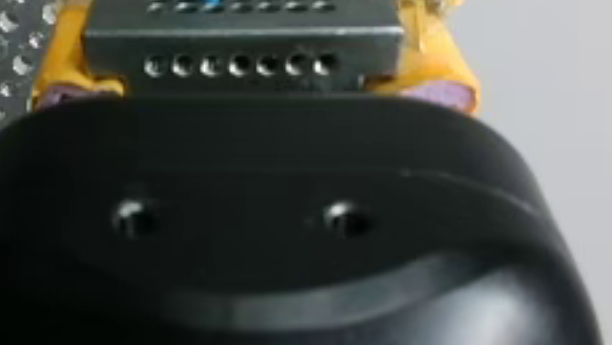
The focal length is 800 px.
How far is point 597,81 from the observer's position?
1.236 ft

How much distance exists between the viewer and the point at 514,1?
1.167 feet

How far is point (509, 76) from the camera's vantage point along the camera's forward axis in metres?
0.37

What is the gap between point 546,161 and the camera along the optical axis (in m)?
0.40

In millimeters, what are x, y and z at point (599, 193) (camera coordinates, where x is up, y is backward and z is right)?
(-10, -406, 140)

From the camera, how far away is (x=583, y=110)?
38.4 cm

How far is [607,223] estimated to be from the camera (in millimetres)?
414

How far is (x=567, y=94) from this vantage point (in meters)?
0.38

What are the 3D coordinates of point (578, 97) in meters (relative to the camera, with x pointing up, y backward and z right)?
(0.034, -0.380, 0.122)

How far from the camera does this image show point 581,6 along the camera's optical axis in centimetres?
35.9

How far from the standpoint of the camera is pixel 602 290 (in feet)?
1.42
